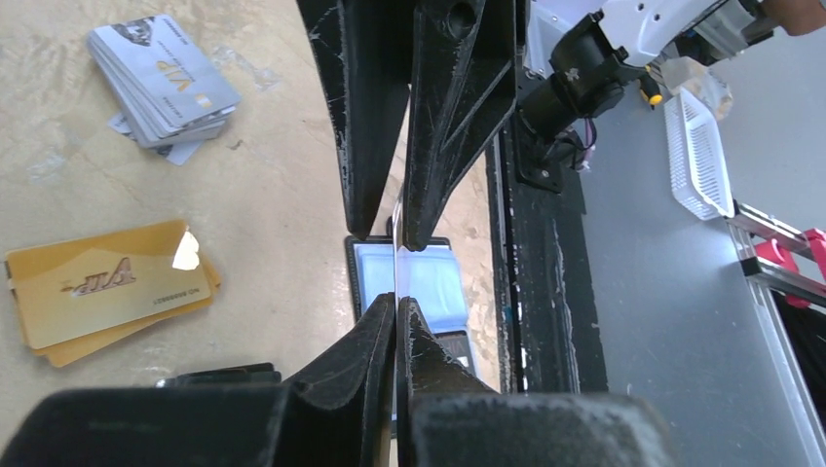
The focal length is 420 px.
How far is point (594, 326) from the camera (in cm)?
45.5
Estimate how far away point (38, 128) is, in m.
0.266
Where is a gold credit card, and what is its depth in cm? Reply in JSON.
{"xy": [95, 282], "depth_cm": 23.1}
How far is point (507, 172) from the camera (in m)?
0.486
